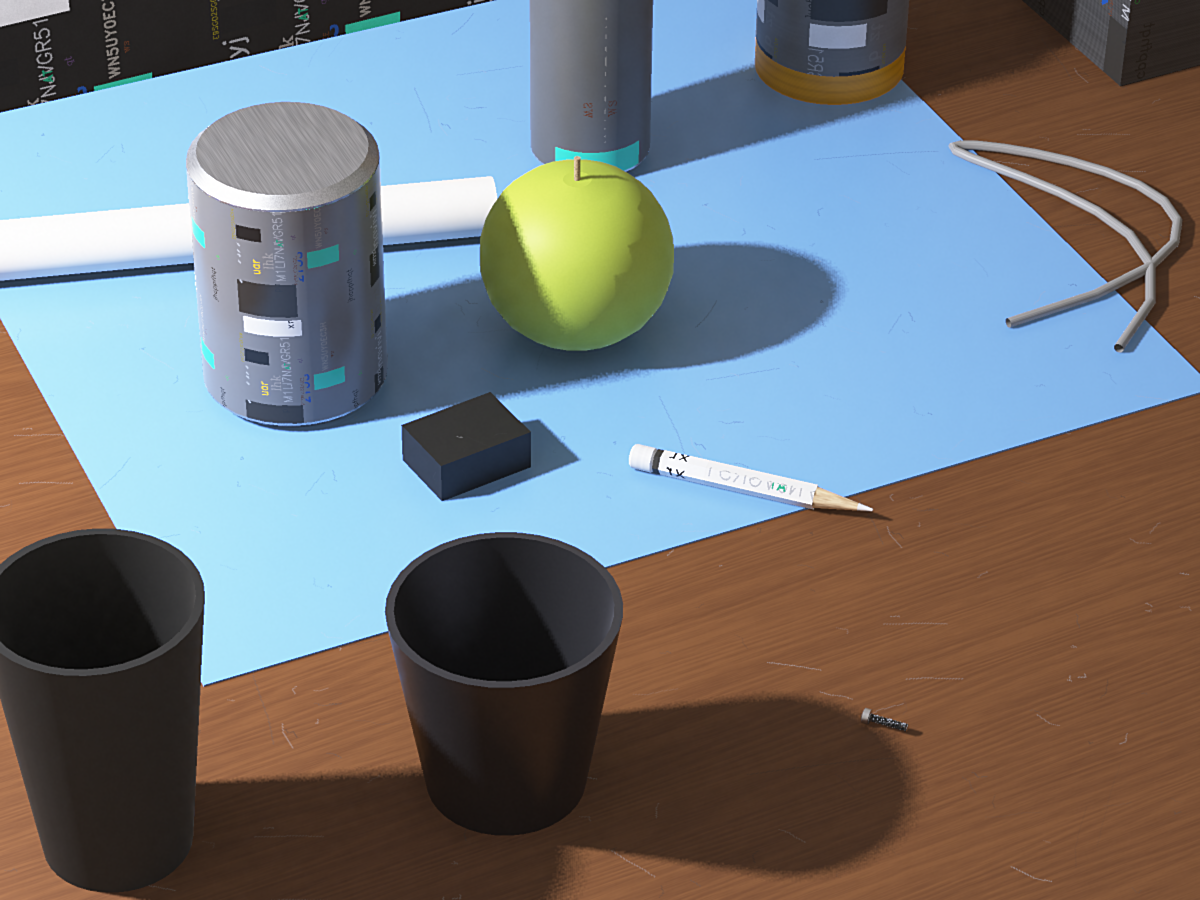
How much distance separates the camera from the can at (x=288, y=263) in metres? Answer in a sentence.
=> The camera's distance to the can at (x=288, y=263) comes out to 1.26 m.
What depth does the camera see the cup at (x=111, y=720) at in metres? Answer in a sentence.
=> The camera sees the cup at (x=111, y=720) at a depth of 1.05 m.
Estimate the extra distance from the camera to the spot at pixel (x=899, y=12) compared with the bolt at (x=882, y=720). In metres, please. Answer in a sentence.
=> The distance from the camera to the spot at pixel (x=899, y=12) minus the distance to the bolt at (x=882, y=720) comes out to 0.32 m.
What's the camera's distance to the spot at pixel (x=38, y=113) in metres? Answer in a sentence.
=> In camera coordinates, the spot at pixel (x=38, y=113) has a depth of 1.49 m.
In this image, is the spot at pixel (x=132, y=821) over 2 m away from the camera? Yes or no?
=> no
